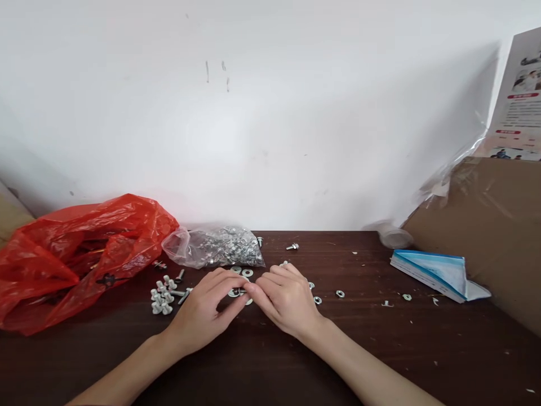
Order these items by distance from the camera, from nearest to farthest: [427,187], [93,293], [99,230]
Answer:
[93,293]
[99,230]
[427,187]

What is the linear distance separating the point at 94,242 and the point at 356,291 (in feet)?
1.873

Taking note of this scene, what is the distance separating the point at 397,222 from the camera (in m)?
0.552

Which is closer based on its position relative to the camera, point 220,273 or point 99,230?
point 220,273

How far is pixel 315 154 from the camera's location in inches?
14.71

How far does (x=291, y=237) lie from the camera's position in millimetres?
476

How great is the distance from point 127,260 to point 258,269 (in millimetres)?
232

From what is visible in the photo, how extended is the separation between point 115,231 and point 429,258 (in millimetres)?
692

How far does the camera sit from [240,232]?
40.3 centimetres

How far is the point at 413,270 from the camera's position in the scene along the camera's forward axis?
0.386 meters

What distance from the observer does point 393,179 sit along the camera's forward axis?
17.47 inches

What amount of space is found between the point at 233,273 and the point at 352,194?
0.364m

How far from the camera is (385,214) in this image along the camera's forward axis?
0.525 meters

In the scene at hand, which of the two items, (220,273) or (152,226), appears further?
(152,226)

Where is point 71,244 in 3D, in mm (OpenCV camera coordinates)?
(-370, 102, 304)

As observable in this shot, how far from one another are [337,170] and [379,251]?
28.4cm

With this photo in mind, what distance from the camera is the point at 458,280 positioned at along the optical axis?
1.158 feet

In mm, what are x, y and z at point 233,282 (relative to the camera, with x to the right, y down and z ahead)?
(-48, 135, 227)

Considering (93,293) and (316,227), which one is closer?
(93,293)

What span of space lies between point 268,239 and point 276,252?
0.171ft

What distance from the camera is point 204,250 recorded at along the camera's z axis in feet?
1.294

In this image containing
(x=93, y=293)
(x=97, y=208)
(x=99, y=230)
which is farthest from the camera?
(x=99, y=230)

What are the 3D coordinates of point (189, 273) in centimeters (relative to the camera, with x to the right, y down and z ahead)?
(-15.6, 18.0, 33.3)
